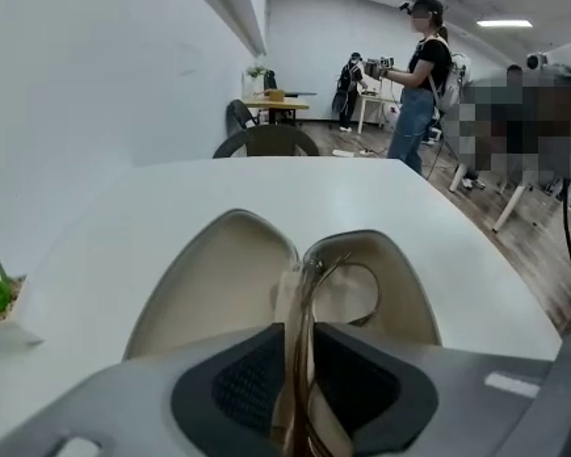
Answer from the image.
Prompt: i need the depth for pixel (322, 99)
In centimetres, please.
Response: About 400.1 centimetres.

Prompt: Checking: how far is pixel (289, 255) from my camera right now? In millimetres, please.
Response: 175 millimetres or so.

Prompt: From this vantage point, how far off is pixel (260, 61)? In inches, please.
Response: The camera is 125.1 inches from pixel (260, 61).

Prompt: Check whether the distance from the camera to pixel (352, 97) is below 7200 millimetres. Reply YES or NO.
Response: YES

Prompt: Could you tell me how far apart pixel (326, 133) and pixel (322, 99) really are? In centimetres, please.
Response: It's about 123.4 centimetres.

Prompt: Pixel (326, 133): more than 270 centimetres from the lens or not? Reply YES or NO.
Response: YES

